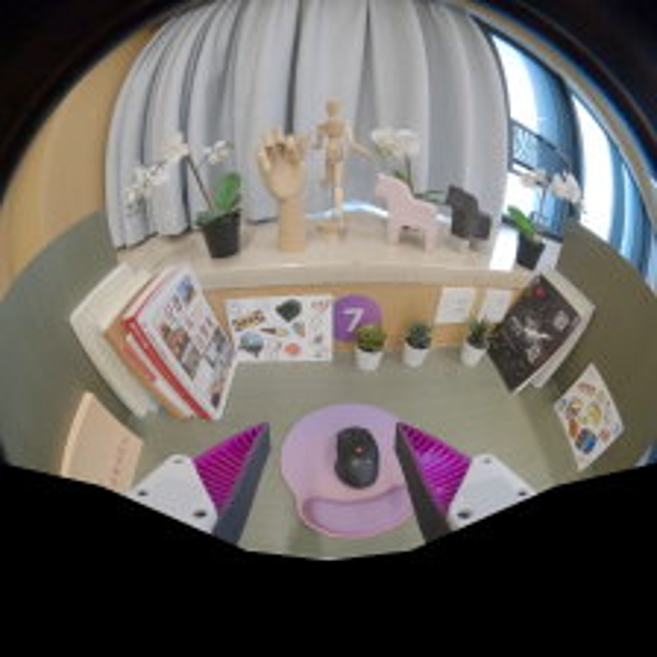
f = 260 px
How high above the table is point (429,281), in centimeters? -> 18.1
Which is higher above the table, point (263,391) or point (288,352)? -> point (288,352)
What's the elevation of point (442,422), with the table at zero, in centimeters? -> 0.0
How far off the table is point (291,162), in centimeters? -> 39.5
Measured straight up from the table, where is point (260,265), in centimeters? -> 21.5
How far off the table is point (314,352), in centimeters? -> 2.2
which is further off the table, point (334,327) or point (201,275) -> point (201,275)
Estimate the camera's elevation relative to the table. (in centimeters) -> 40.6
